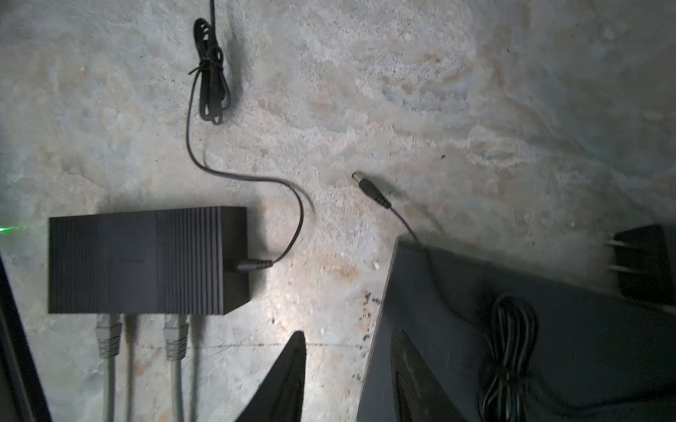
sensor-to-spot at (137,104) distance	19.8 cm
Euclidean the loose black barrel plug near (369,190)–the flat black switch box near (548,328)	12.1 cm
larger camera distance the spot at (161,302) or the flat black switch box near (548,328)	The spot at (161,302)
the spot at (150,62) or the loose black barrel plug near (369,190) nearer camera	The loose black barrel plug near (369,190)
Euclidean the spot at (161,302)–the spot at (377,309)	14.5 cm
